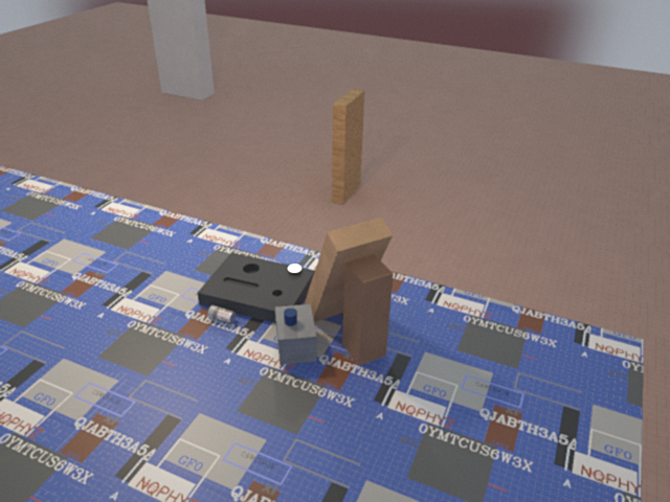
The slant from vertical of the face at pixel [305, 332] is 88 degrees.
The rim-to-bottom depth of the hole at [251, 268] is 0.018 m.
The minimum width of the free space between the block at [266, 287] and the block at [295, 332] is 0.012 m.
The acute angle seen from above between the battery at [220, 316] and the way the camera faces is 69 degrees.
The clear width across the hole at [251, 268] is 0.037 m.
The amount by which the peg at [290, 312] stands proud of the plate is 0.023 m.
